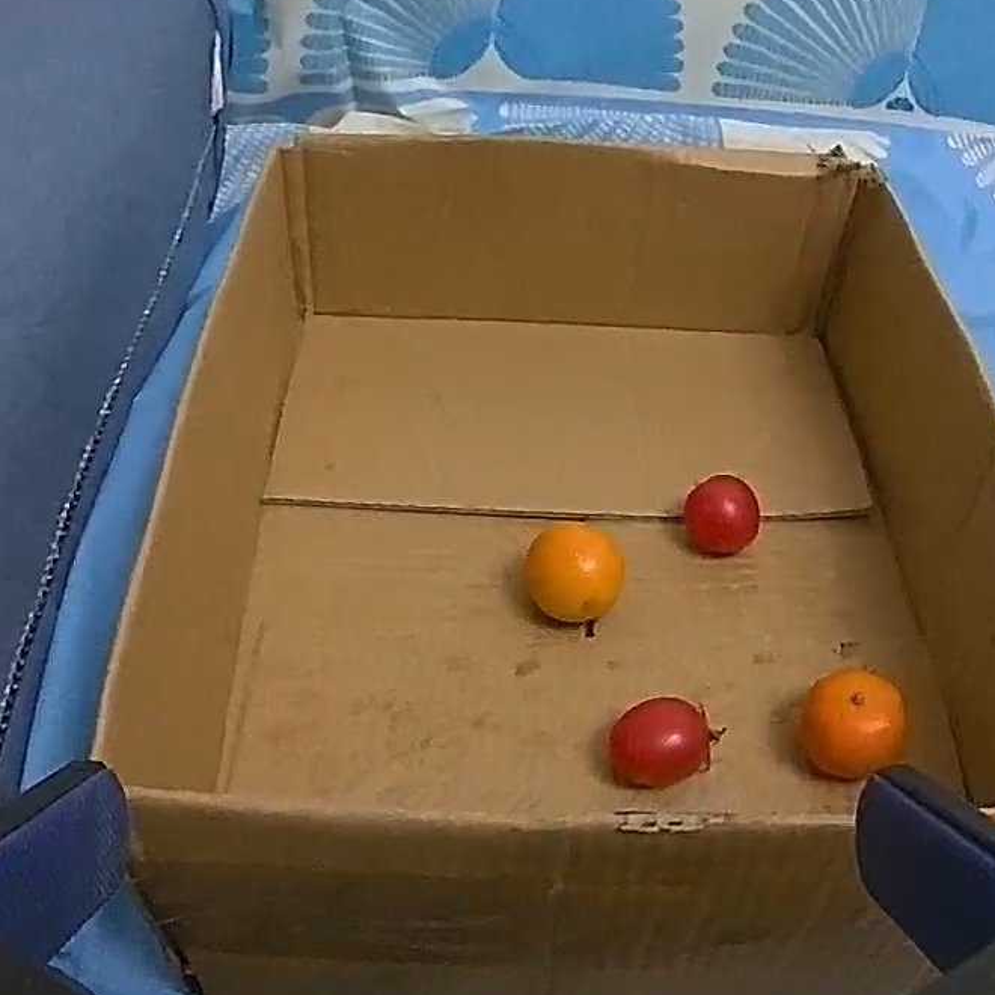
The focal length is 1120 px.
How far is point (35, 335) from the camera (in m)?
0.423
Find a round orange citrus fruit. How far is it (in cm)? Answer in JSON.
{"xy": [851, 730], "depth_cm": 36.1}
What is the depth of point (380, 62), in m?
0.730
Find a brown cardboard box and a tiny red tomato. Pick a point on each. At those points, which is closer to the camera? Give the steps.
Brown cardboard box: at (457, 349), depth ≈ 54.3 cm
Tiny red tomato: at (659, 743), depth ≈ 36.5 cm
Depths: 36.5 < 54.3
Answer: tiny red tomato
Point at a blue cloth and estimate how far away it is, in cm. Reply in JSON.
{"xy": [14, 192], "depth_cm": 45.1}
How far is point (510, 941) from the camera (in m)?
0.298
